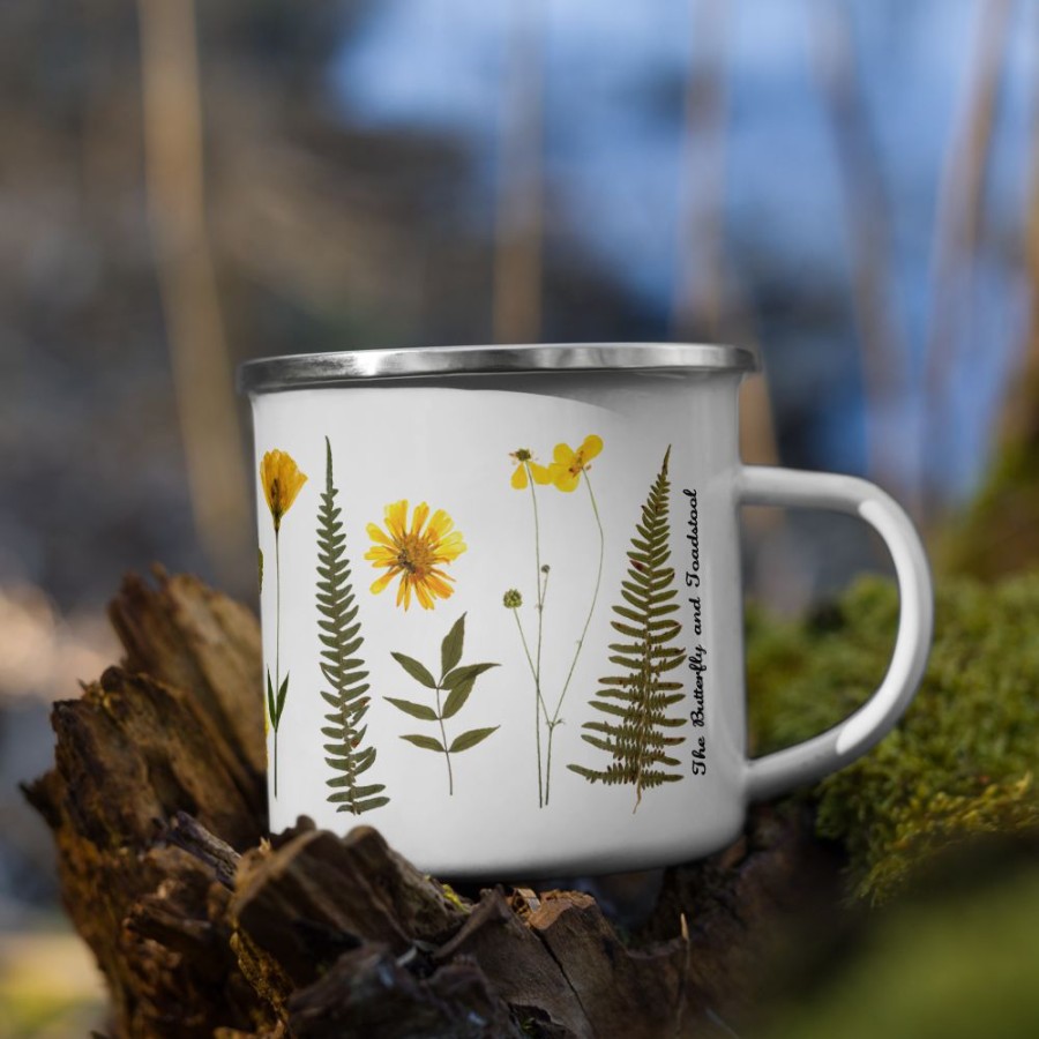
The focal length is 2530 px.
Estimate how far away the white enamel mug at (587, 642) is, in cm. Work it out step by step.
Endpoints: (260, 608), (936, 608)
Actual size ≈ 9.9 cm
Size in the image = 936 − 260 = 676 px
Depth = focal length × actual size / size in the image = 2530 × 9.9 / 676 = 37.1 cm
